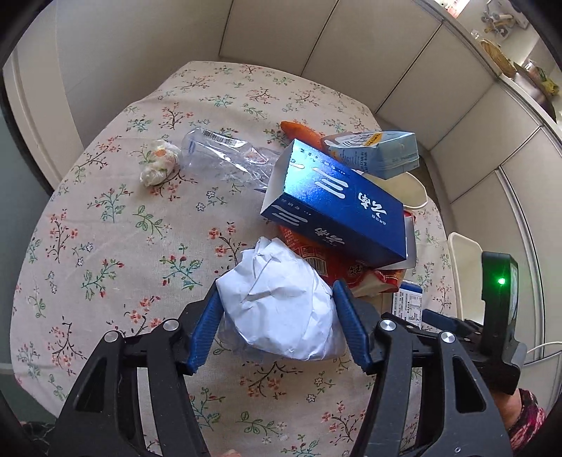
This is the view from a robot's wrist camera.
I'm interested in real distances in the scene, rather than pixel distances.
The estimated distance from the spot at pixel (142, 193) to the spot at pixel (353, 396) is 306 millimeters.
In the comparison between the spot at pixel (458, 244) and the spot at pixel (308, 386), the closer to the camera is the spot at pixel (308, 386).
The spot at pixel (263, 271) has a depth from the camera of 105 millimeters.
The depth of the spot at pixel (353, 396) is 166 millimeters.
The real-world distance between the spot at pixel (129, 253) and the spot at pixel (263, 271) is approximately 143 millimeters.
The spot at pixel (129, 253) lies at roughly 163 millimeters from the camera.
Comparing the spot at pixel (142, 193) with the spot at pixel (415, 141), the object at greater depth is the spot at pixel (142, 193).
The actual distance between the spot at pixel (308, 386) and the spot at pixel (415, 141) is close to 246 millimeters.
